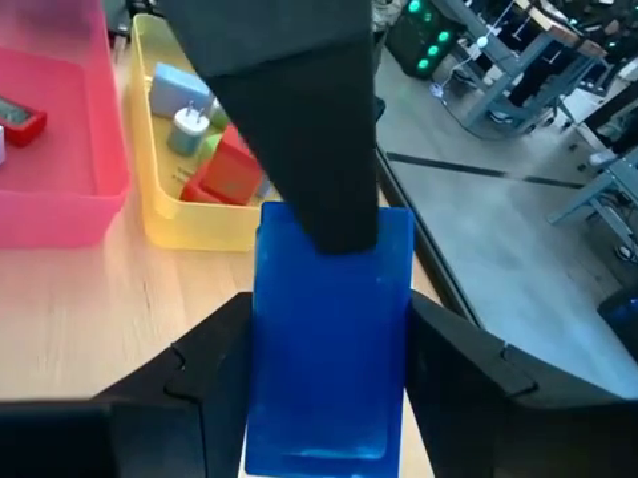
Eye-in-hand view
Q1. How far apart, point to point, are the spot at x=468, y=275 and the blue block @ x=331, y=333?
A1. 212.7 cm

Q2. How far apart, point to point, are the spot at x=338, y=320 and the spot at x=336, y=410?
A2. 2.0 cm

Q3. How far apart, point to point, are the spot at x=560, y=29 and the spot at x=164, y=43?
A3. 310.0 cm

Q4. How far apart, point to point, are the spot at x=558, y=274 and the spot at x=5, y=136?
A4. 276.8 cm

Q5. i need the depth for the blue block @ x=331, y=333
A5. 9.5 cm

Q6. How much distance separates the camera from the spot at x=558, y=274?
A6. 255.4 cm

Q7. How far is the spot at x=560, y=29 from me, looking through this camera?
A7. 280.1 cm

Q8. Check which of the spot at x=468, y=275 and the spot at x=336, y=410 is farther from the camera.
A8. the spot at x=468, y=275

